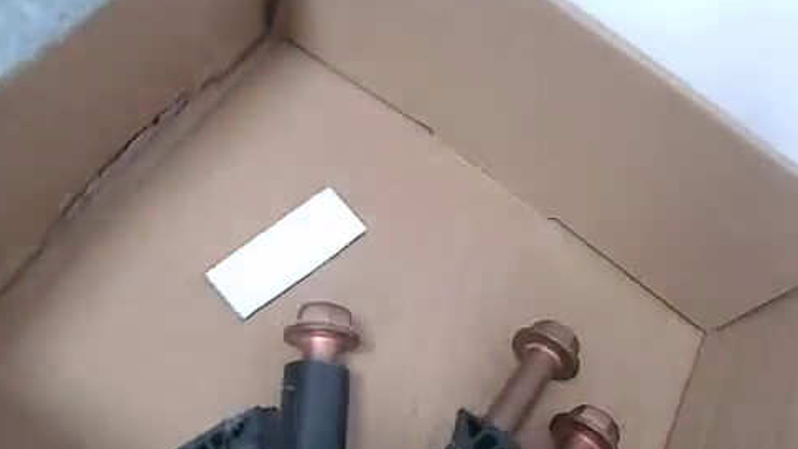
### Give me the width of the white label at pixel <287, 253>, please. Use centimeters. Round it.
2 centimeters, roughly.

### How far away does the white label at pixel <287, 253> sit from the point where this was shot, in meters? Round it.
The white label at pixel <287, 253> sits about 0.22 meters away.

